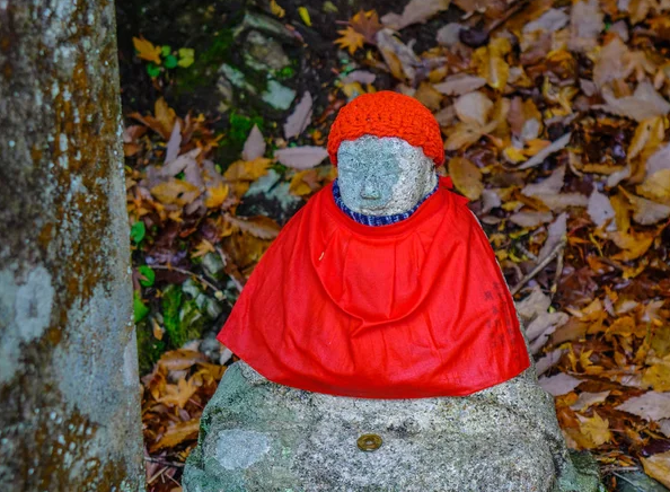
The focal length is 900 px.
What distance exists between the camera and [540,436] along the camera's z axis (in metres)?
2.45

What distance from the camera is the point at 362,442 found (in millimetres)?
2417

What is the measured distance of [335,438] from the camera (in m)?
2.45

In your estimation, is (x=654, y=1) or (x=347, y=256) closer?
(x=347, y=256)

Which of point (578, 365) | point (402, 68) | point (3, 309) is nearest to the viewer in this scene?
point (3, 309)

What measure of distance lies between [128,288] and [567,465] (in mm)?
1329

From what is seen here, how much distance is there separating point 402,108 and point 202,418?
1085 millimetres

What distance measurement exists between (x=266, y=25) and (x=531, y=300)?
181cm

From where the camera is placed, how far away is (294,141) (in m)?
4.27

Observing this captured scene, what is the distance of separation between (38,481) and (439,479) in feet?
3.30

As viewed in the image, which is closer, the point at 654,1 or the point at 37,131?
the point at 37,131

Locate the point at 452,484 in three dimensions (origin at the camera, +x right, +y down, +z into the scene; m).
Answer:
(0.30, 0.61, 2.32)

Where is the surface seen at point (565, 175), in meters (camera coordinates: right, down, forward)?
(1.07, -0.33, 4.16)

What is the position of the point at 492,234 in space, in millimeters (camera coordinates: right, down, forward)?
(706, -53, 4039)

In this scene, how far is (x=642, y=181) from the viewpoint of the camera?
158 inches

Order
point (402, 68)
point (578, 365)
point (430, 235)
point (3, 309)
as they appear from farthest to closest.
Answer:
point (402, 68) → point (578, 365) → point (430, 235) → point (3, 309)

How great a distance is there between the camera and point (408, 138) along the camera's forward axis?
2.30 m

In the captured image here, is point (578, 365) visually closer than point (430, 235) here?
No

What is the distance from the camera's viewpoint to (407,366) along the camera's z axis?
7.92 feet

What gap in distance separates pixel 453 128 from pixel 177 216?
134 centimetres

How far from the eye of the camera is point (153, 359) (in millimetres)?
3825

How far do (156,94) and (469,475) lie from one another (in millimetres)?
2659

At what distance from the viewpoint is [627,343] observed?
3708 mm
